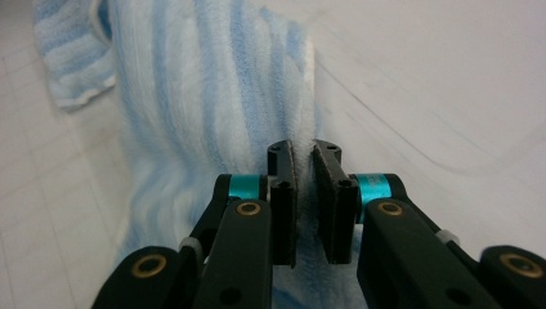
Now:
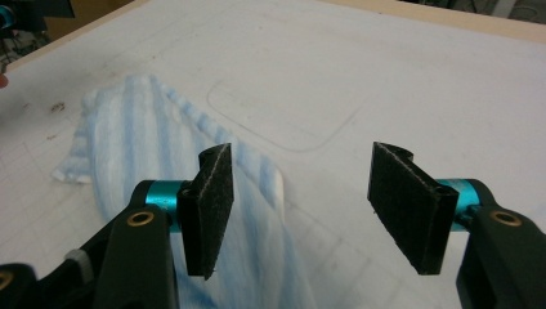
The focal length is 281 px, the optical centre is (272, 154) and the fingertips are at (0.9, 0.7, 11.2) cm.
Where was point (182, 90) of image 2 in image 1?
[270, 7]
